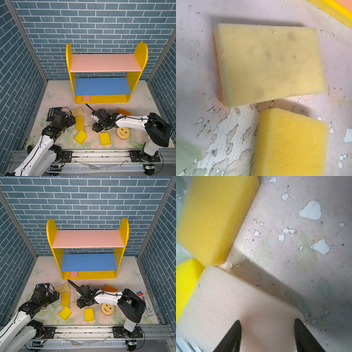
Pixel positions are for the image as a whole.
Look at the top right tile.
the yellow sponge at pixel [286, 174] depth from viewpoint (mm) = 172
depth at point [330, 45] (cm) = 25.7
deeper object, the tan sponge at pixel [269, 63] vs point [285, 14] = point [285, 14]
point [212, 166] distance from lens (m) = 0.168
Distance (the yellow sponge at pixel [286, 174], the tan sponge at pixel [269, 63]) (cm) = 9.6
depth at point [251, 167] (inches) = 7.3
